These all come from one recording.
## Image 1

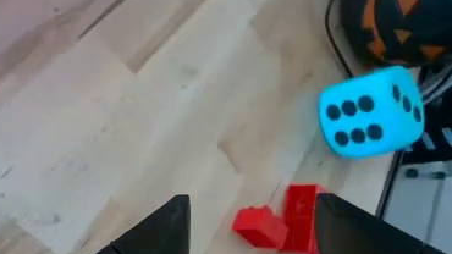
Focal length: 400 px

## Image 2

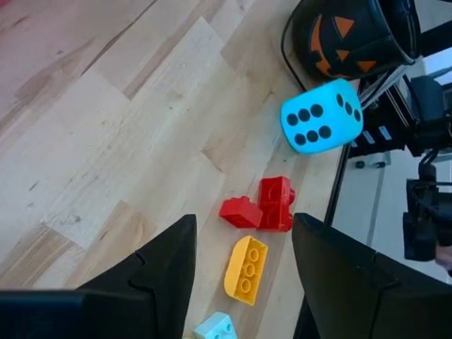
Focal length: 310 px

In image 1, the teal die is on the right.
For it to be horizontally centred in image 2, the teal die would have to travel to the left.
